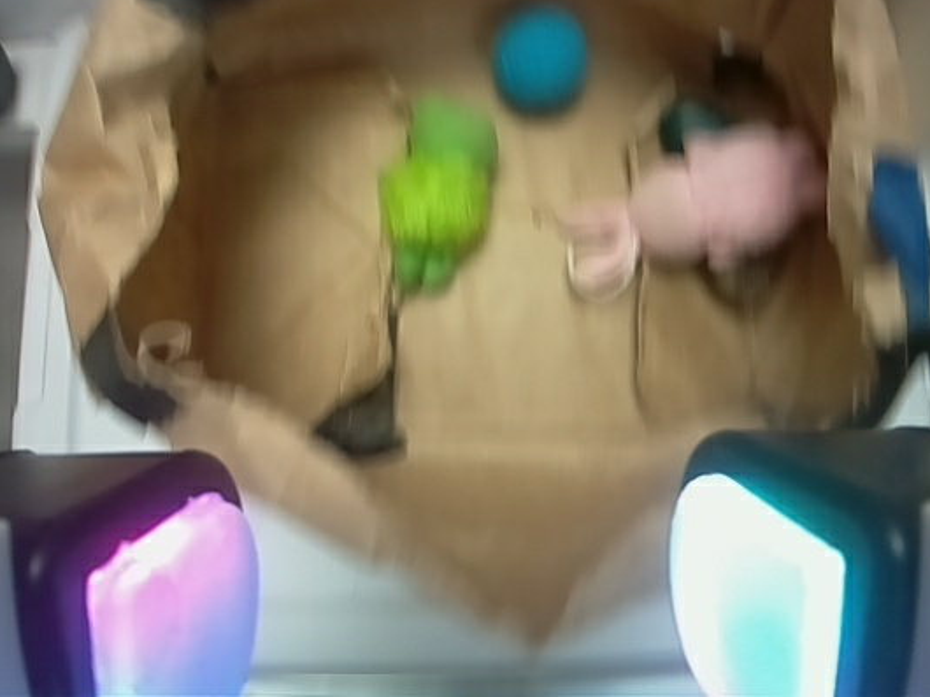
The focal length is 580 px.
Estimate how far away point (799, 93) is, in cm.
21.2
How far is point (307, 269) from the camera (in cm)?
25.0
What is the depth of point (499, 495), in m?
0.217
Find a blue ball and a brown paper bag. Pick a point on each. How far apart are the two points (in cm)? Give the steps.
Blue ball: pixel (541, 43), depth ≈ 23.4 cm
Brown paper bag: pixel (221, 144), depth ≈ 26.1 cm
Difference across the image ≈ 14.5 cm
Depth difference = 26.1 − 23.4 = 2.7 cm
Distance = √(difference across the image² + depth difference²) = √(14.5² + 2.7²) = 14.7 cm
